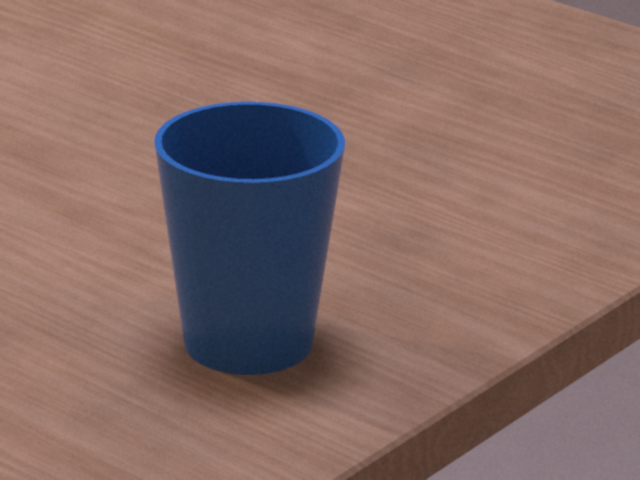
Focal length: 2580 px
Q1. camera to point (249, 244) distance pls
I need it in cm. Roughly is fine.
A1. 107

Q2. Find the depth of point (270, 441). I need it in cm. Roughly is fine.
A2. 106

Q3. At what distance from the camera does the cup at (249, 229) appear, in cm? Roughly is fine.
A3. 107

Q4. i need the depth for point (140, 353)
I need it in cm. Roughly is fine.
A4. 112

Q5. Going by depth from the camera, is point (310, 152) the nearer one relative to point (544, 406)? Return a boolean.
A5. true

Q6. Pick the nearer of point (374, 172) and point (214, 361).
A6. point (214, 361)

